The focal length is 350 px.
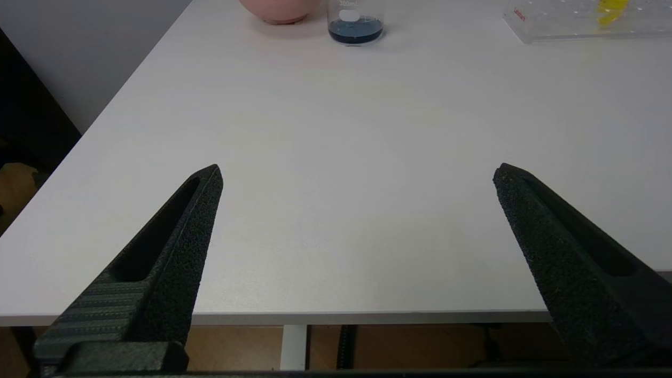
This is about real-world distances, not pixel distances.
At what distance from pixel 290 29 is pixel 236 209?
1.058ft

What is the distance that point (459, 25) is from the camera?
470 mm

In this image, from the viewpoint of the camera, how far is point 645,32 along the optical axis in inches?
16.41

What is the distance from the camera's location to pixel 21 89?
2.445ft

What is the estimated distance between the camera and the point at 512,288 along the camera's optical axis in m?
0.22

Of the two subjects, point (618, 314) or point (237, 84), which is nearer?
point (618, 314)

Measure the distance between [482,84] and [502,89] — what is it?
22 millimetres

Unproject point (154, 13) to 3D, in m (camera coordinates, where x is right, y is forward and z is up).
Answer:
(-0.352, 0.654, 0.340)

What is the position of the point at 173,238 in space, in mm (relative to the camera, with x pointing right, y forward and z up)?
(-41, 86, -12)

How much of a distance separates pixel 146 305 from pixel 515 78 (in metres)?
0.41

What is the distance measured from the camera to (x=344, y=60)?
423 mm

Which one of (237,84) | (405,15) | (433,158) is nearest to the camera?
(433,158)

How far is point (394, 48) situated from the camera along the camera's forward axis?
437 millimetres

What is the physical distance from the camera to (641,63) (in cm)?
38.2

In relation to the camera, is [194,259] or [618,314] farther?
[194,259]

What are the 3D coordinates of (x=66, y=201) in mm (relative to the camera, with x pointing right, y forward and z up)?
(-232, 292, -10)

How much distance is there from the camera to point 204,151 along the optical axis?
325 mm

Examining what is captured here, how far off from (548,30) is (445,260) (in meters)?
0.36

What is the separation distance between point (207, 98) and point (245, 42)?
132 millimetres

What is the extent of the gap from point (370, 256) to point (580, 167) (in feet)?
0.65

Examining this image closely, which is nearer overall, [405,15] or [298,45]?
[298,45]

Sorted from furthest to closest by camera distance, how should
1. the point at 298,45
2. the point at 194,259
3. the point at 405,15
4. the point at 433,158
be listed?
the point at 405,15
the point at 298,45
the point at 433,158
the point at 194,259

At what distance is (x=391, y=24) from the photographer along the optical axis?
0.48 meters
